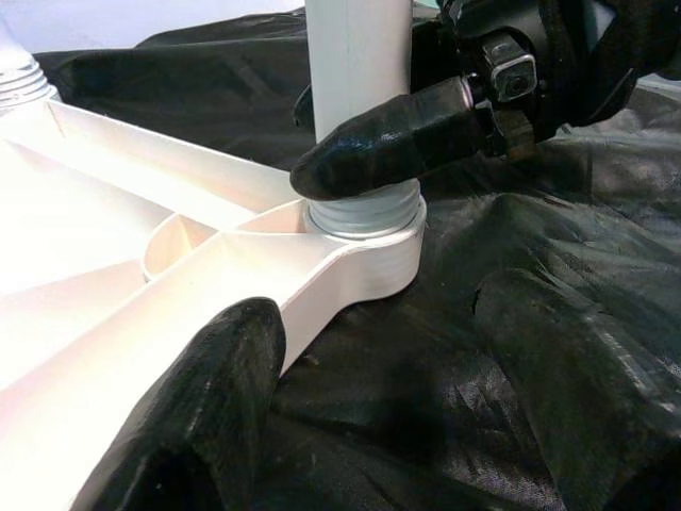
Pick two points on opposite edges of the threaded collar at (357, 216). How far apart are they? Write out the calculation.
Real size ≈ 4.0 cm
Endpoints: (316, 225), (418, 203)
Size in pixels = √((418 - 316)² + (225 - 203)²) = 104 px
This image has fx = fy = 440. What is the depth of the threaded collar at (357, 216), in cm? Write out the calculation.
Depth = focal length × real size / size in pixels = 440 × 4.0 / 104 = 16.9 cm
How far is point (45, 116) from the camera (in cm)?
28.5
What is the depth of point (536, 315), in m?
0.078
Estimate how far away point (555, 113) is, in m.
0.141
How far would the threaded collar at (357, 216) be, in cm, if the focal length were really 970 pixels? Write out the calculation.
Depth = focal length × real size / size in pixels = 970 × 4.0 / 104 = 37.3 cm
